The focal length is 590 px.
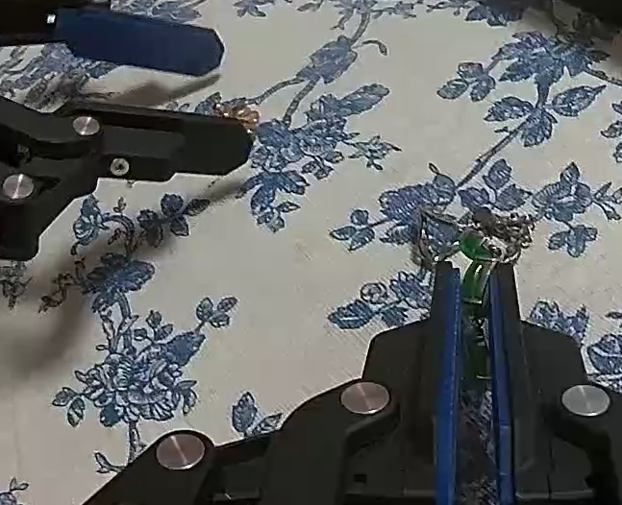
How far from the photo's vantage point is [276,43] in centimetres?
21.3

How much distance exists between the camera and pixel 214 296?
16.3cm

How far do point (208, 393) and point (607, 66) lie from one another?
0.16 m

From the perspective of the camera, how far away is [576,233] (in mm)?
143

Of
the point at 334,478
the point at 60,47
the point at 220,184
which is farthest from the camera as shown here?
the point at 60,47

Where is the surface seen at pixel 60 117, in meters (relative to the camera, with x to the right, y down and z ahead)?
(-0.064, -0.030, 0.136)

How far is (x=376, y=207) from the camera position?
0.16 metres

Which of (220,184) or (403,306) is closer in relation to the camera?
(403,306)

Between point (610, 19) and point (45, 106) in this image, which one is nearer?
point (610, 19)

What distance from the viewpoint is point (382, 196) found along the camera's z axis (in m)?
0.17

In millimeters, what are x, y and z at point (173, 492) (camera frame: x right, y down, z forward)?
(-18, 29, 67)

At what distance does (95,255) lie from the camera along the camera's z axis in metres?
0.18

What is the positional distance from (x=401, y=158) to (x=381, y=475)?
0.12m

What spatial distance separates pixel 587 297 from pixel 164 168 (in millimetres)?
112

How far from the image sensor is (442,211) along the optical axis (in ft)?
0.52

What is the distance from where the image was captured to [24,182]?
11.6 centimetres

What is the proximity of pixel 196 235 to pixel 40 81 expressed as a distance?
0.436 feet

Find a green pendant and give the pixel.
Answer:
[475,258]
